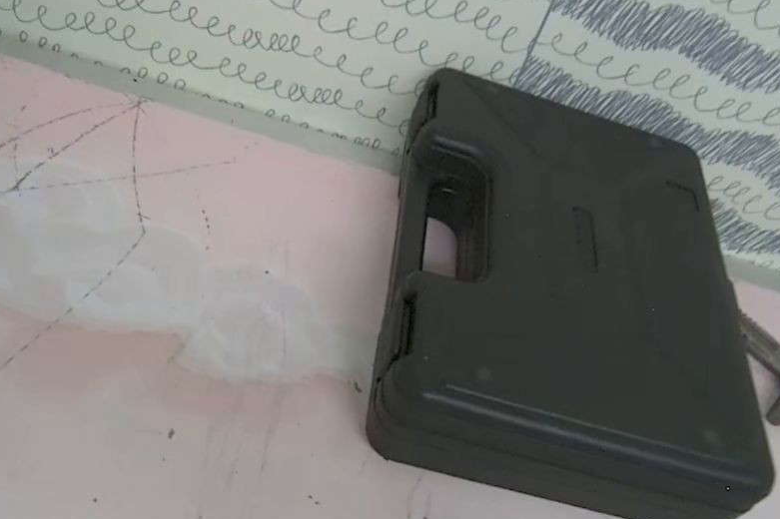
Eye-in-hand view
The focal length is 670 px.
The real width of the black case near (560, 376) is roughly 0.184 m.
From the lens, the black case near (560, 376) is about 0.306 m away.
